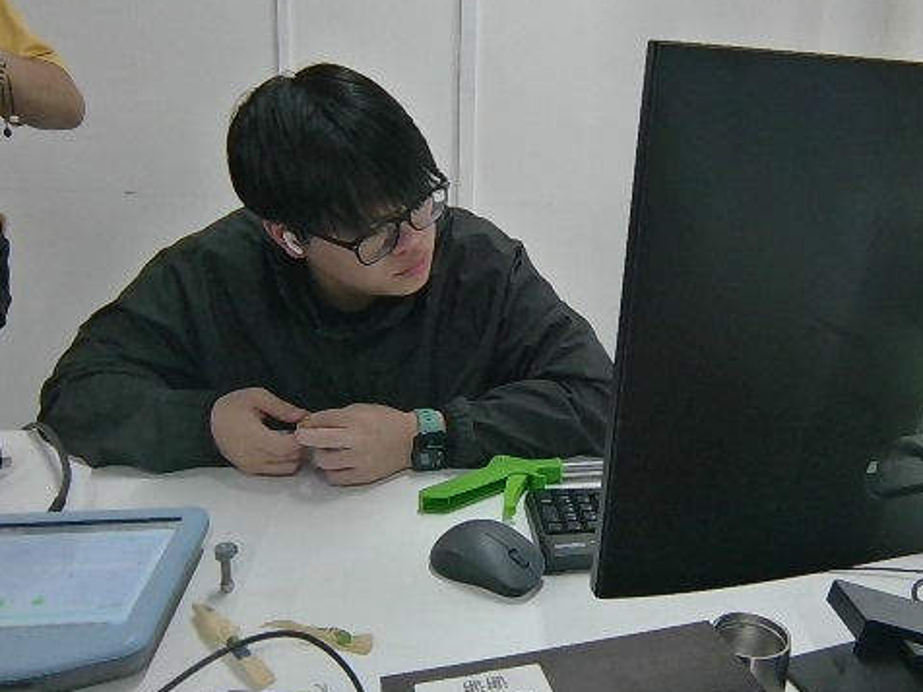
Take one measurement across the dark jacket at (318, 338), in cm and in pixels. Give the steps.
Actual size ~ 62.6 cm
Endpoints: (75, 342), (597, 335)
Size in pixels = sqrt((597 - 75)**2 + (342 - 335)**2) = 522 px
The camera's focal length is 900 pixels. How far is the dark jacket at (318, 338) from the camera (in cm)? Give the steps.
Depth = focal length * actual size / size in pixels = 900 * 62.6 / 522 = 107.9 cm
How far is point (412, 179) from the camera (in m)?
0.912
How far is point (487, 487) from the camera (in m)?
0.937
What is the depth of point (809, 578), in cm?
81.0
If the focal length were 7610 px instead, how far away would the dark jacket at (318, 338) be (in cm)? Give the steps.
Depth = focal length * actual size / size in pixels = 7610 * 62.6 / 522 = 912.6 cm
